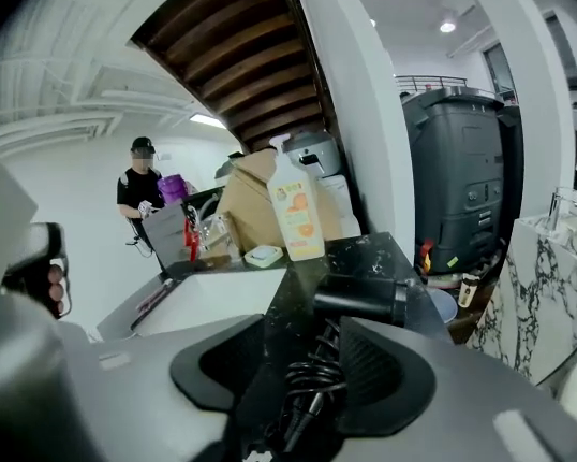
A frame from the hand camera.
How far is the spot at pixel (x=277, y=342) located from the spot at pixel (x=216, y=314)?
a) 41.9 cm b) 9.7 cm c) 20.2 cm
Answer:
c
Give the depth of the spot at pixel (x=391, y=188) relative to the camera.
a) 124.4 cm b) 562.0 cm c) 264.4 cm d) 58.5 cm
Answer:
d
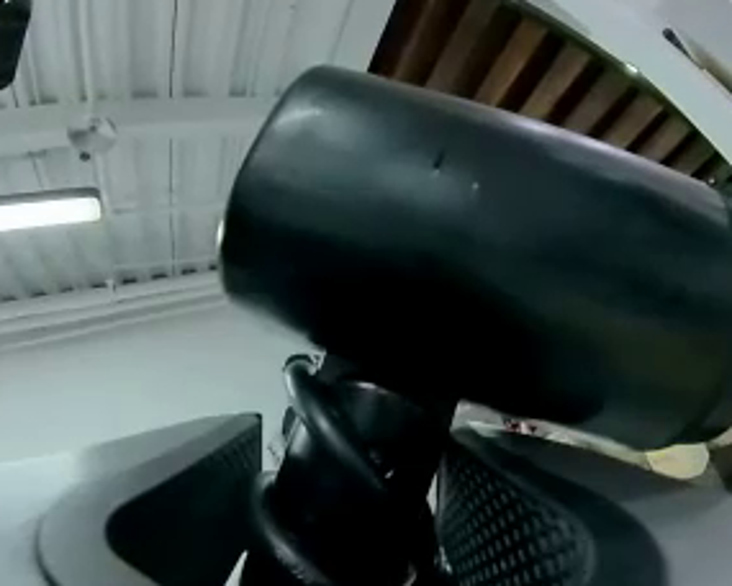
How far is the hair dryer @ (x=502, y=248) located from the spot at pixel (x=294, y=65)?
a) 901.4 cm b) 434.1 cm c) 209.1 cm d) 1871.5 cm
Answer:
c
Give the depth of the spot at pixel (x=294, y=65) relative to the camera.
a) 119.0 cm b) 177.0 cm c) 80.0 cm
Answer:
b
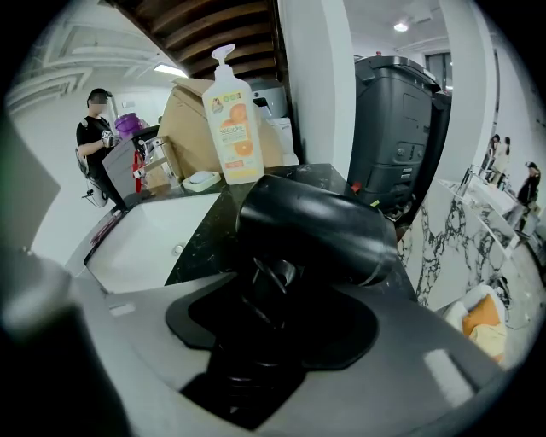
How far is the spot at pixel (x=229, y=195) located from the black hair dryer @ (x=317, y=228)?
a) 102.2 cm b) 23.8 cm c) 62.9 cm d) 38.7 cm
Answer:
b
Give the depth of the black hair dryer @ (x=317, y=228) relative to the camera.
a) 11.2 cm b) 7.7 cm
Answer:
b
